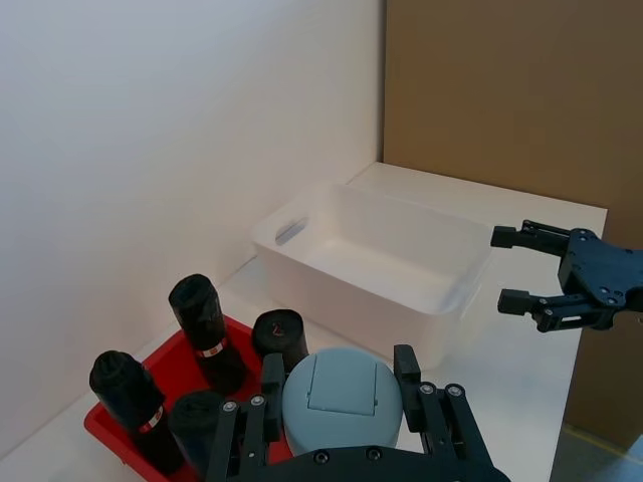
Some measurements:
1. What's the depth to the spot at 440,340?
17.3 inches
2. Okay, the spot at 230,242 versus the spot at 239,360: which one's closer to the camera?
the spot at 239,360
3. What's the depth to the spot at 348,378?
6.8 inches
